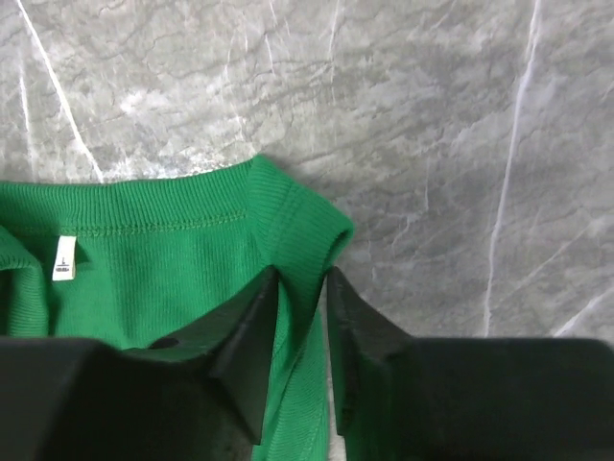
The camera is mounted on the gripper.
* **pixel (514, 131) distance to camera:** 15.2 centimeters
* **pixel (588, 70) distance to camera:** 14.6 centimeters
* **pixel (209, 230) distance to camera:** 16.1 centimeters
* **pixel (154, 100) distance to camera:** 15.3 centimeters
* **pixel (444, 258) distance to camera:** 16.3 centimeters
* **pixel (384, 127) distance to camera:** 15.3 centimeters
